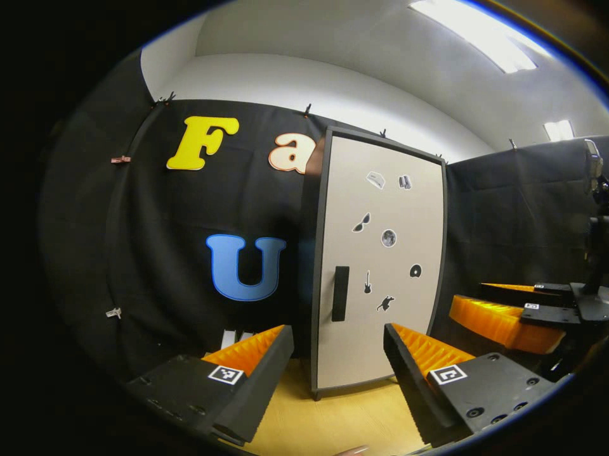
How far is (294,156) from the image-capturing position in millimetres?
880

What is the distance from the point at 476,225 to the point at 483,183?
1.057 feet

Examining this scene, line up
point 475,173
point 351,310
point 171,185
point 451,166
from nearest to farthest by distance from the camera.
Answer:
point 351,310 < point 171,185 < point 475,173 < point 451,166

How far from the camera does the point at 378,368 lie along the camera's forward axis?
1.530 ft

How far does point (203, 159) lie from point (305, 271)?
2.274 feet

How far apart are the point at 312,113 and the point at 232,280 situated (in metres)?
1.06

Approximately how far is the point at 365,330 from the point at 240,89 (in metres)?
1.42

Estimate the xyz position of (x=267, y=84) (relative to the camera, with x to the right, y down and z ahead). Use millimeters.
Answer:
(-277, -993, 942)

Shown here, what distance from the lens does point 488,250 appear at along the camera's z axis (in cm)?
81.0

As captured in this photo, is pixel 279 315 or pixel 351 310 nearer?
pixel 351 310

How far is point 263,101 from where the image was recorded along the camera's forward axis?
3.029ft

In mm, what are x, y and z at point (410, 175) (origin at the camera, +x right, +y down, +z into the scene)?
(288, -168, 490)

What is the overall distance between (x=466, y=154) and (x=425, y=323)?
1903mm

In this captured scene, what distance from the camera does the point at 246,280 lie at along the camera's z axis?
30.95 inches

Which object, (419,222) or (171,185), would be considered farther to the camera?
(171,185)

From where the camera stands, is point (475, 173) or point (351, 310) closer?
point (351, 310)

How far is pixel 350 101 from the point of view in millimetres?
1093

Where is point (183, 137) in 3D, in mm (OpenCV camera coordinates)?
(-597, -480, 753)

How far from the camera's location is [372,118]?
1116 mm

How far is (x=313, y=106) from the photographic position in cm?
100.6

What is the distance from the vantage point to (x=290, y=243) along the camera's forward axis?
0.84 m

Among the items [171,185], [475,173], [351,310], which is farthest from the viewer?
[475,173]

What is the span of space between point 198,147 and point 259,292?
0.77m
